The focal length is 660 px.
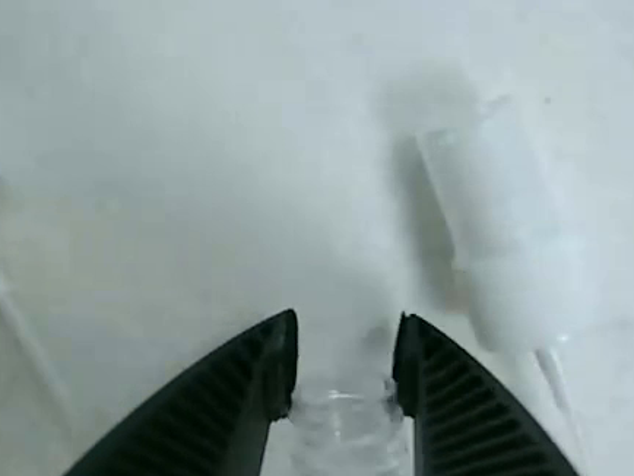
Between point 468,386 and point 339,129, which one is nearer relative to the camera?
point 468,386

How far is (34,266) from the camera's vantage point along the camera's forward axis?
14.4cm

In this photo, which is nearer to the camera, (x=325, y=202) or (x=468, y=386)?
(x=468, y=386)

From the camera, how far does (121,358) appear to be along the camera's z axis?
147 mm

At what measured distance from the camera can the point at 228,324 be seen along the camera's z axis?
14.8 cm

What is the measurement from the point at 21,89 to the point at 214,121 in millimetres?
40

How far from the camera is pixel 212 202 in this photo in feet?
0.476

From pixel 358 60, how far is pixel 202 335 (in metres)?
0.069

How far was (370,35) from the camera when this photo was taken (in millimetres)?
143

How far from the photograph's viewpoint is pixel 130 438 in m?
0.100

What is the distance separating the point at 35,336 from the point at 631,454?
0.140 metres

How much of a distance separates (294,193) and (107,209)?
0.133ft

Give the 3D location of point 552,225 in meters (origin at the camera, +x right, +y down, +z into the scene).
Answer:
(0.049, -0.003, 0.138)

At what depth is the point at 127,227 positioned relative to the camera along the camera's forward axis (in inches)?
5.69

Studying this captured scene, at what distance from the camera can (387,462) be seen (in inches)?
5.87

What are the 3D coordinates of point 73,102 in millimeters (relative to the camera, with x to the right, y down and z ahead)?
(-51, -28, 141)
